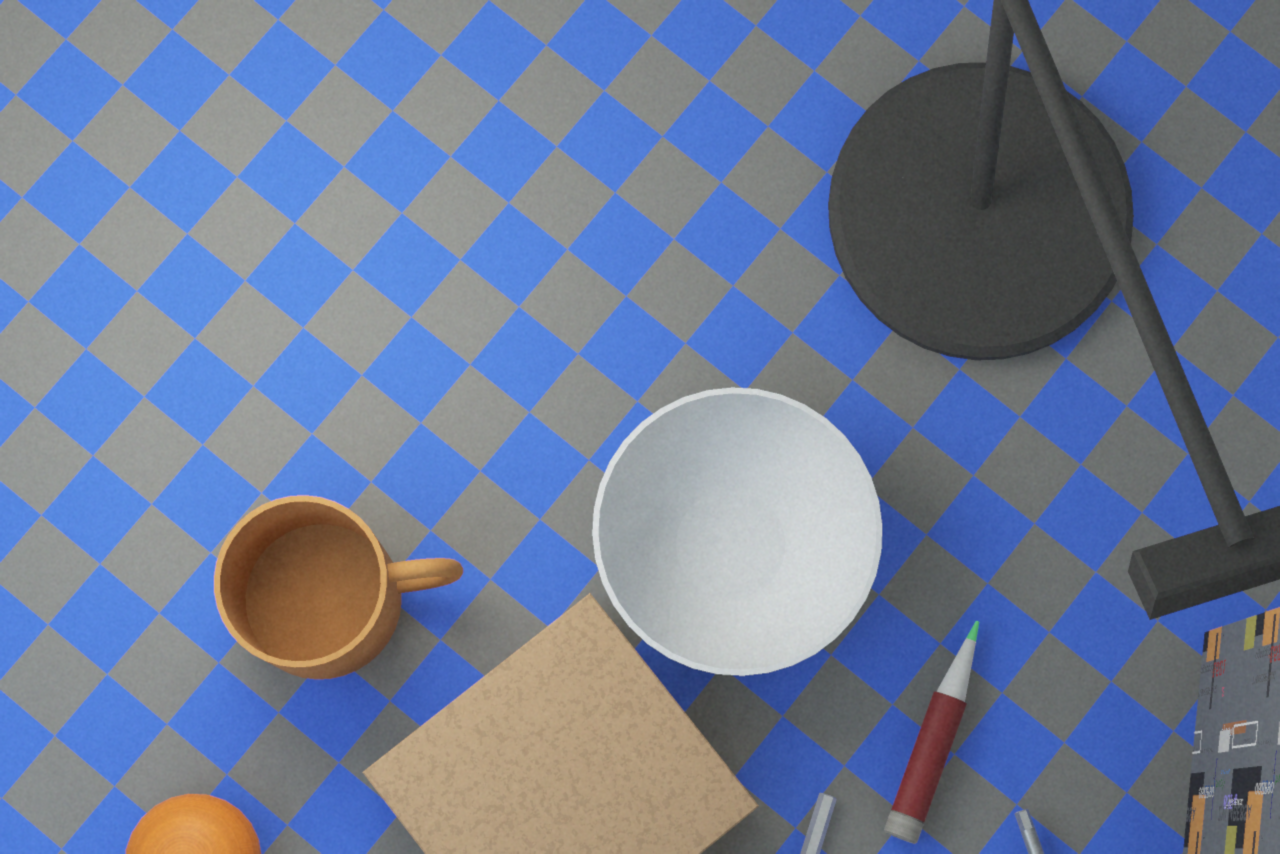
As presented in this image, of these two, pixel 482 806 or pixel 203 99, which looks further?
pixel 203 99

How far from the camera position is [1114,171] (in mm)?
1280

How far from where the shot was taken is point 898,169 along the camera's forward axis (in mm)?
1278

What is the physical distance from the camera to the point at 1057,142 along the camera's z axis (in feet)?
4.208

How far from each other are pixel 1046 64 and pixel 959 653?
332mm

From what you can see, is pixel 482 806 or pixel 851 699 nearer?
pixel 482 806

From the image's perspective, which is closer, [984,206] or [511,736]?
[511,736]

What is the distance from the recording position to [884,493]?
4.147 ft

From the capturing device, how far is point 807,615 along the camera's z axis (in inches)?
48.41

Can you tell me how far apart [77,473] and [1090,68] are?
24.01 inches

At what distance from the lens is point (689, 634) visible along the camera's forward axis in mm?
1228

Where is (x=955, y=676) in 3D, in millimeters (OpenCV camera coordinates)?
(169, 133, 1232)

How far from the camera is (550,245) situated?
1.285 metres

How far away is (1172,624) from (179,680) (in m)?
0.538

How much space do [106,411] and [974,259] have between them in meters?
0.484

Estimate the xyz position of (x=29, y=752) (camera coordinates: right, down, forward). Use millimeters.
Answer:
(-326, 174, 1230)

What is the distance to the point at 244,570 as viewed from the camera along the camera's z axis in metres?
1.224
